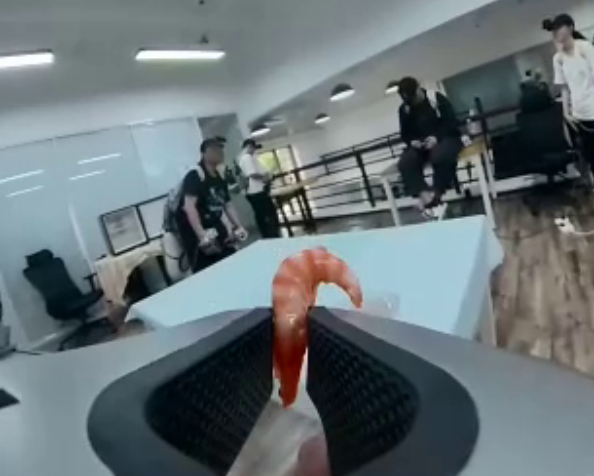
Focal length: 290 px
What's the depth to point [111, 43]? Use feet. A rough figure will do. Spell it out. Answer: ten feet
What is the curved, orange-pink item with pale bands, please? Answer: A shrimp.
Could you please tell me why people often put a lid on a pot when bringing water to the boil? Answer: A lid keeps heat from escaping, so the water boils sooner and less energy is used.
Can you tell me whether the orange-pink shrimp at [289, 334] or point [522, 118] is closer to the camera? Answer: the orange-pink shrimp at [289, 334]
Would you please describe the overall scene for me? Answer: This is a bright, open indoor space with a wooden floor, ceiling lights and glass panels along one side. Several people are standing or sitting in the background around a table with a pale covering. In the foreground, a dark gripper with textured inner surfaces is holding something up.
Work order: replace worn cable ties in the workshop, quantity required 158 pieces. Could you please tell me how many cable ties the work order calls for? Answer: The work order calls for 158 pieces.
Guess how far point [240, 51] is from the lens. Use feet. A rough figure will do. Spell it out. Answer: fourteen feet
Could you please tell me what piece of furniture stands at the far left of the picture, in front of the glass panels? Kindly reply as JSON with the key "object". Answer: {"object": "black office chair"}
